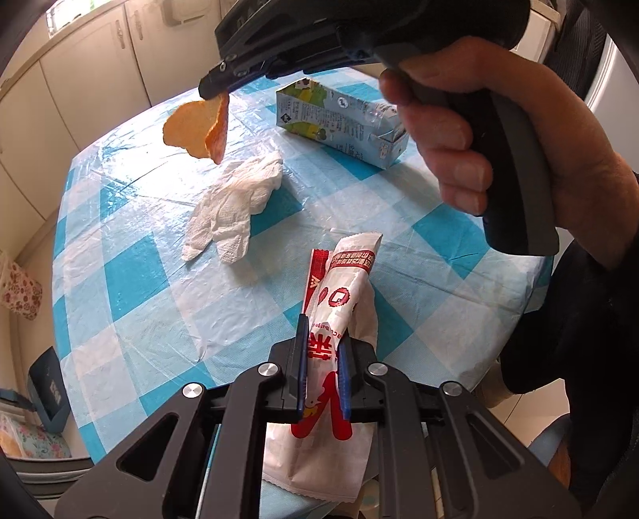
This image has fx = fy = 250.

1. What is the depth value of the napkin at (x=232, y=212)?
16.6 centimetres.
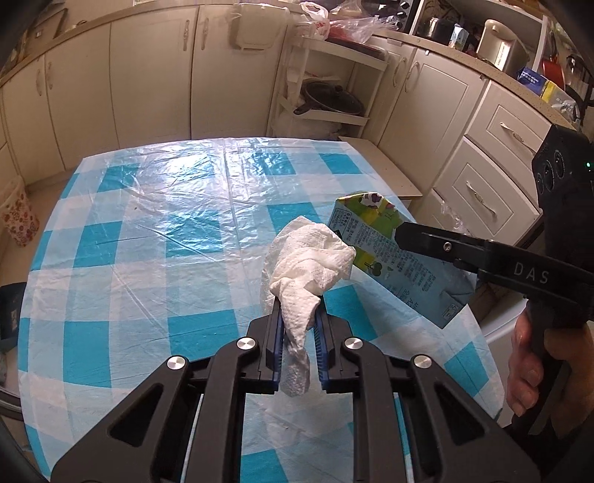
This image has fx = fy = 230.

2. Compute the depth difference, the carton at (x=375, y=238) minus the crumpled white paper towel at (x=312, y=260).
4.8 centimetres.
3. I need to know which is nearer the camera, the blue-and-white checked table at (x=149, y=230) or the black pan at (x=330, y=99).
The blue-and-white checked table.
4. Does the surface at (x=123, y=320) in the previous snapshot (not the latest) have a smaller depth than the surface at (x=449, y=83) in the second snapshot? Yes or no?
Yes.
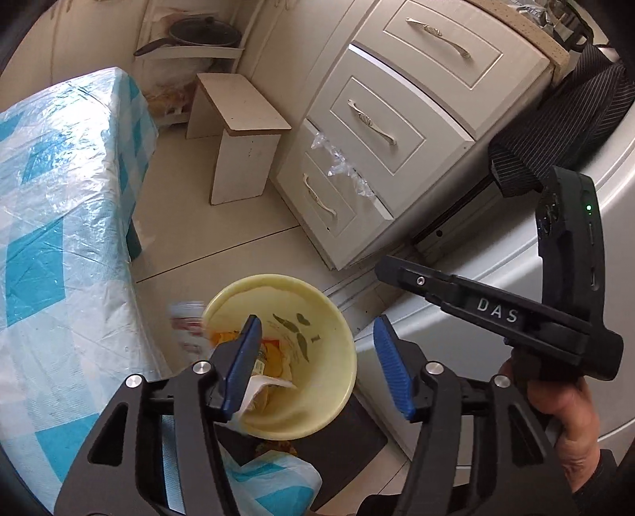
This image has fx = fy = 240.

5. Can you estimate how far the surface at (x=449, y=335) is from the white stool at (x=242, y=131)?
55.9 centimetres.
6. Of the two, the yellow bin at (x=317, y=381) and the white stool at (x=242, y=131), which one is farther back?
The white stool.
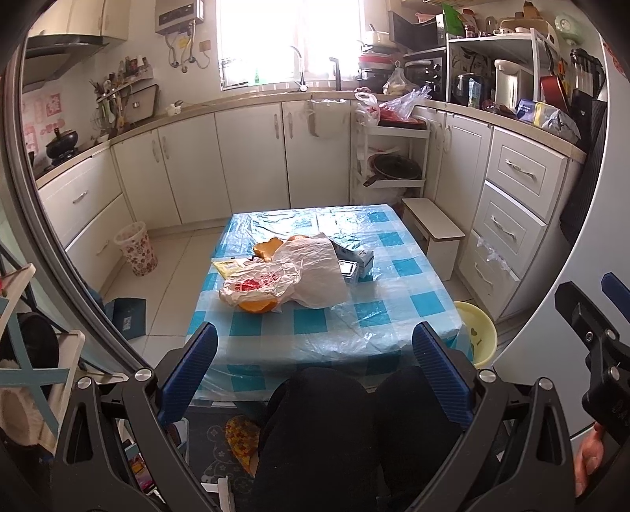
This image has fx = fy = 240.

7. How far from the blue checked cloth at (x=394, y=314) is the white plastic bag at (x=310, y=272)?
16.8 centimetres.
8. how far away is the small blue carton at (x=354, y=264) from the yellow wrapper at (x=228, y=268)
24.7 centimetres.
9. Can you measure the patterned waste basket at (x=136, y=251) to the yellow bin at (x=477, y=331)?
156.8 centimetres.
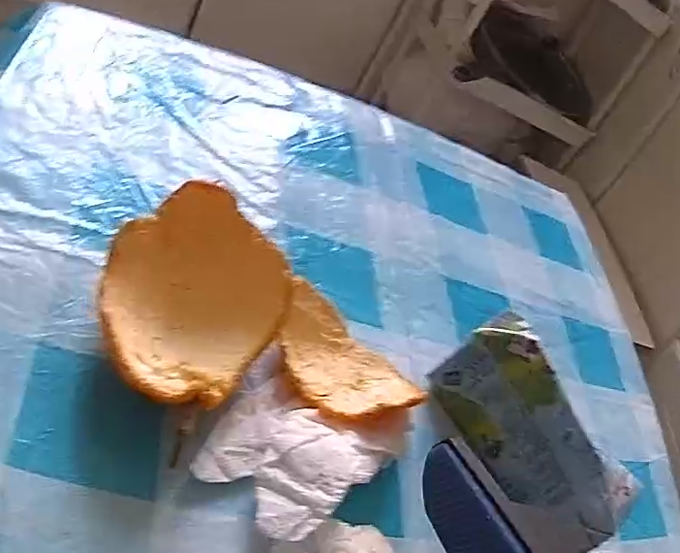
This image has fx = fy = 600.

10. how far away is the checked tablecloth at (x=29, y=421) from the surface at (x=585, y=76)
121.4 centimetres.
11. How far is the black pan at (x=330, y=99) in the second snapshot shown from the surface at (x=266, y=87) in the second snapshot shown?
28.9 centimetres.
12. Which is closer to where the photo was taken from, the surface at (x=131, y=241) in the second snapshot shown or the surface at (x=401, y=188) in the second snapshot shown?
The surface at (x=131, y=241) in the second snapshot shown.
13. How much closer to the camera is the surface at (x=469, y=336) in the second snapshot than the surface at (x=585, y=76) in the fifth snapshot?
93.5 centimetres.
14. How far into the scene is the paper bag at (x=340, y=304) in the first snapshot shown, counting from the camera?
11.1 centimetres.
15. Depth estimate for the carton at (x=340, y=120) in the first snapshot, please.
19.5 centimetres.
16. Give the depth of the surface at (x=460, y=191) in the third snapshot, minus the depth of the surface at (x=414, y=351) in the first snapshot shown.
63.5 centimetres.
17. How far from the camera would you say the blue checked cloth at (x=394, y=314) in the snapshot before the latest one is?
40.7 centimetres.
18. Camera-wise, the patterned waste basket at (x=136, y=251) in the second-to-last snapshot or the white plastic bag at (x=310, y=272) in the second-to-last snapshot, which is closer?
The white plastic bag.
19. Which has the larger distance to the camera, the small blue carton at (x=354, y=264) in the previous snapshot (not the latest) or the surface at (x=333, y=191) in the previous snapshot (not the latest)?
The surface at (x=333, y=191) in the previous snapshot (not the latest).
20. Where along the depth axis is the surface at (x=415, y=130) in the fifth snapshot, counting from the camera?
48.4 centimetres.
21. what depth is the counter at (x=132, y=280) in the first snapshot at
15.2 centimetres.
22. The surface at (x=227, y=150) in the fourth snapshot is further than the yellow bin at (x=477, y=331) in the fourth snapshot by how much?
60.8 centimetres.
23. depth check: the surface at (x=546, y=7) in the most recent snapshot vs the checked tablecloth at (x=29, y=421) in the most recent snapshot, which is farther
The surface at (x=546, y=7) in the most recent snapshot.
